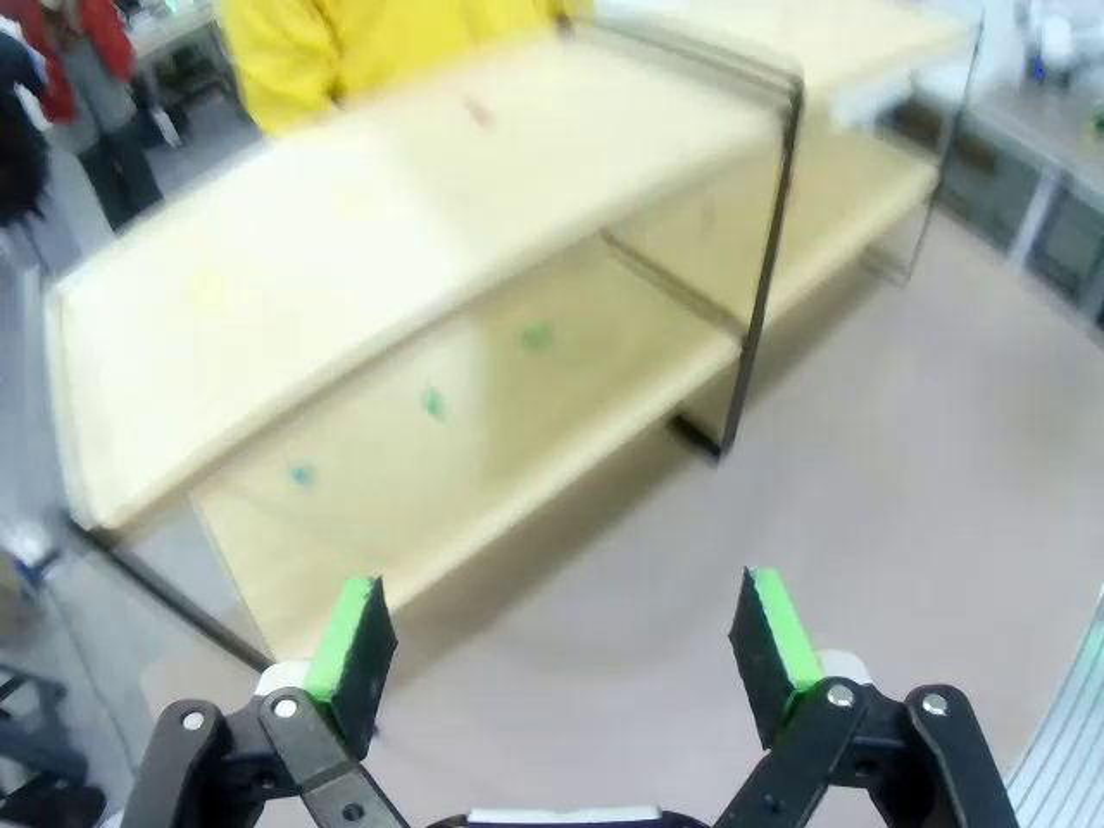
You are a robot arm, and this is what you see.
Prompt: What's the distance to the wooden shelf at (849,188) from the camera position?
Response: 57.3 centimetres

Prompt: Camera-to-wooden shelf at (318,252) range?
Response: 26.2 centimetres

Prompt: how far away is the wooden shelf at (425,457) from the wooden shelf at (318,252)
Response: 18.6 centimetres

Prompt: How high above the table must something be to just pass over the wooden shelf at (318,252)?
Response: 35.1 centimetres

